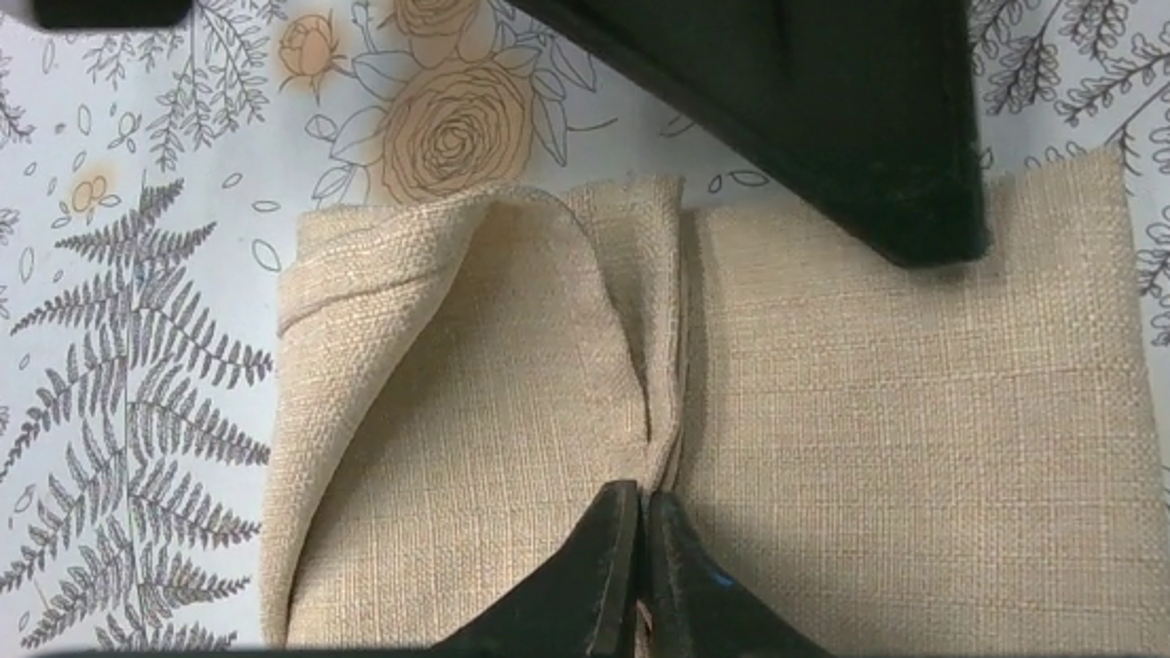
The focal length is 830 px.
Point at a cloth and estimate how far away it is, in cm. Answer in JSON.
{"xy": [915, 455], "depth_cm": 14.1}
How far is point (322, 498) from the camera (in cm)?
17.4
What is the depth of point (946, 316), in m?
0.142
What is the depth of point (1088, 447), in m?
0.133
